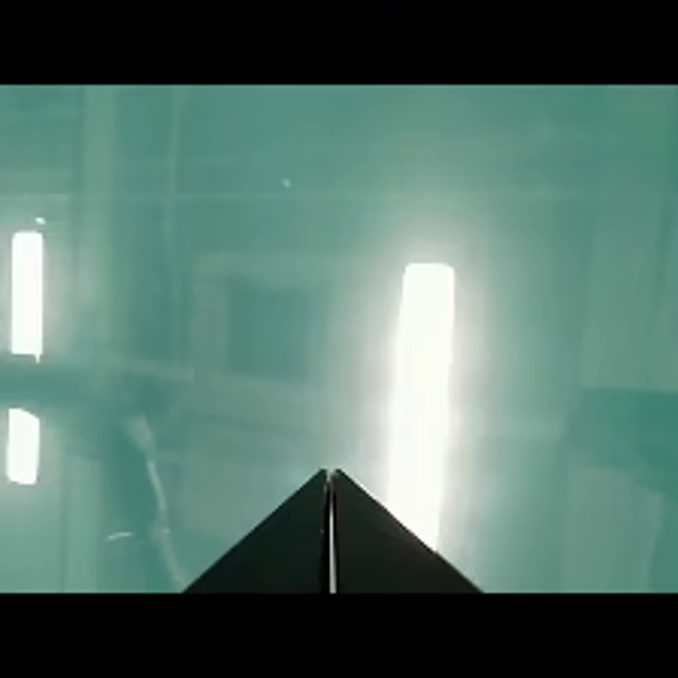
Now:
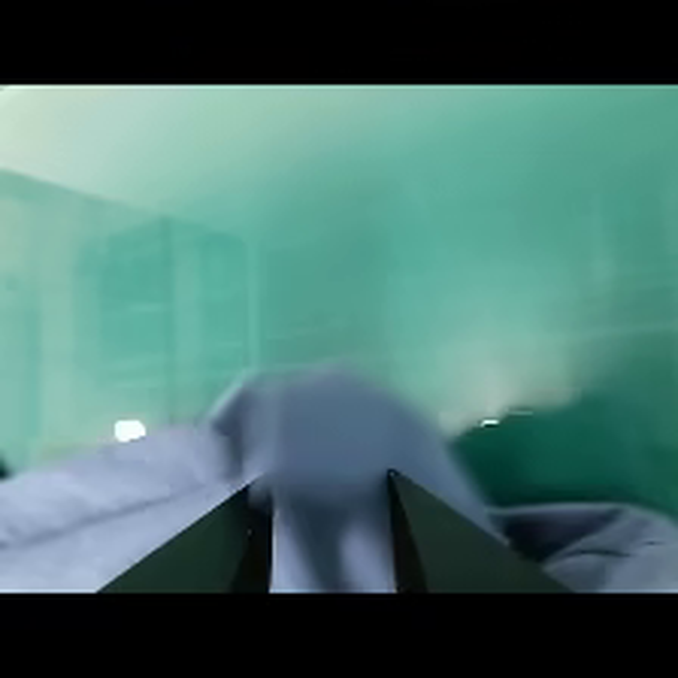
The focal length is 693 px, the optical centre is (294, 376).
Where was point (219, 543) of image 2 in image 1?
on the gripper
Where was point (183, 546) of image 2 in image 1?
on the gripper
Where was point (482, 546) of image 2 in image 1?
on the gripper
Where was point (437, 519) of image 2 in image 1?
on the gripper
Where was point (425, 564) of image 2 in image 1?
on the gripper
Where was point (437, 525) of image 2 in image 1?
on the gripper
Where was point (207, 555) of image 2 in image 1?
on the gripper
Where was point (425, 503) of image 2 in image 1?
on the gripper
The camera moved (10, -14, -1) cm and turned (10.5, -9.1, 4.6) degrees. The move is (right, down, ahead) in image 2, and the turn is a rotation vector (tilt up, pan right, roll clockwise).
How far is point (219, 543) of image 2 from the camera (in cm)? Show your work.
In image 1: it moves with the camera, so can't triangulate
Depth ≈ 15.1 cm
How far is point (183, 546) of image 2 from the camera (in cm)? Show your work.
In image 1: it moves with the camera, so can't triangulate
Depth ≈ 14.8 cm
